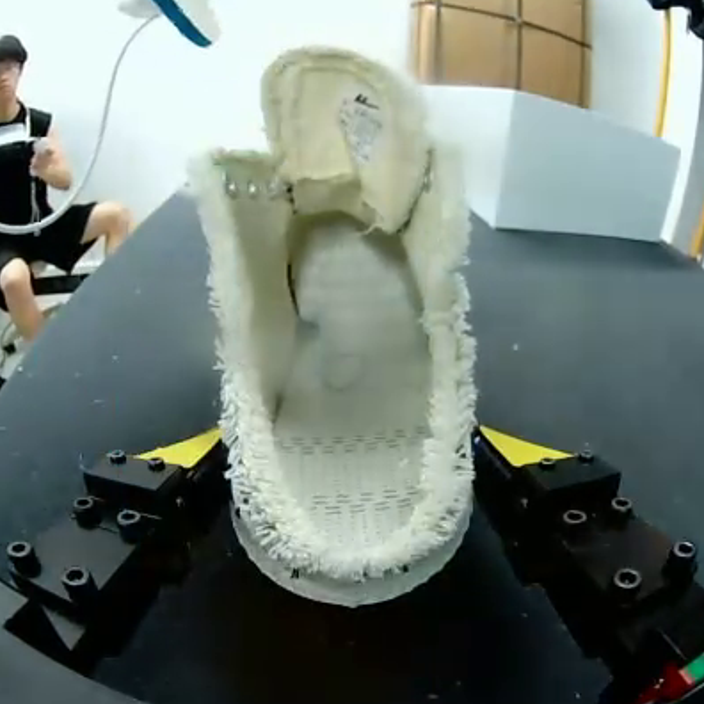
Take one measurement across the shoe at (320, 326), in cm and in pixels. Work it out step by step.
Actual span ≈ 7.4 cm
Opposite edges: (218, 339), (468, 309)
Span in pixels = √((468 - 218)² + (339 - 309)²) = 252 px
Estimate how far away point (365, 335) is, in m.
0.163
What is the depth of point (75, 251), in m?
1.089
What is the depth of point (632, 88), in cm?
101.3
